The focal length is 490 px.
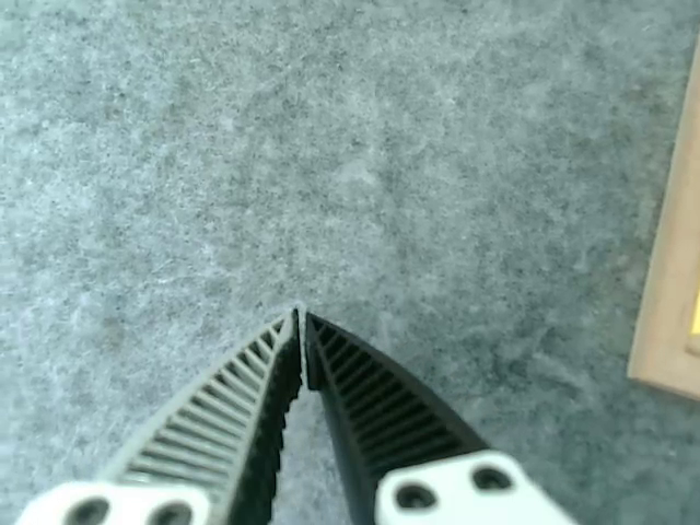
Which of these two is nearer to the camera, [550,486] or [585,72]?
[550,486]

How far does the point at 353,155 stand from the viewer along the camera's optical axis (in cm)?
15.8

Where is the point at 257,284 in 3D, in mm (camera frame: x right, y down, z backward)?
(-28, 6, -151)

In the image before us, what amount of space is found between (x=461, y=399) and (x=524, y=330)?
0.089 ft

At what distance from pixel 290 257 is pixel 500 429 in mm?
79

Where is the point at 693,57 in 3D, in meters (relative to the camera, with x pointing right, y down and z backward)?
(0.111, -0.067, -0.157)

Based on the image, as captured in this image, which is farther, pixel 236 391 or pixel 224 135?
pixel 224 135

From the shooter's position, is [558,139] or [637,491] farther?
[558,139]

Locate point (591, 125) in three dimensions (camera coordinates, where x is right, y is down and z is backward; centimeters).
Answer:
(7.6, -4.4, -15.5)

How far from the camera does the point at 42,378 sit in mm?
150

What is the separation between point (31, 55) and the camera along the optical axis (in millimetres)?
174

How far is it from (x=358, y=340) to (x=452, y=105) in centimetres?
8.8

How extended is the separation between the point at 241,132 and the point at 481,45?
0.084 meters

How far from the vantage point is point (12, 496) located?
0.470ft

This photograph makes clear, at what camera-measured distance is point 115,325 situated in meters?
0.152

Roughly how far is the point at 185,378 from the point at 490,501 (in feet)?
0.338

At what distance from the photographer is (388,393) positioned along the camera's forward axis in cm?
9.7

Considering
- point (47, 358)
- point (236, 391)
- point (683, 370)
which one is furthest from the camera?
point (47, 358)

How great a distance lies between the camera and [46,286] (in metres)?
0.157

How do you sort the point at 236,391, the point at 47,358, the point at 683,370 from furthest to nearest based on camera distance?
the point at 47,358 > the point at 683,370 > the point at 236,391

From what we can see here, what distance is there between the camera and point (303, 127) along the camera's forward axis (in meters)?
0.161

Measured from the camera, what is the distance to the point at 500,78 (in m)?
0.160

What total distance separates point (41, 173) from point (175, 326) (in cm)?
7.2
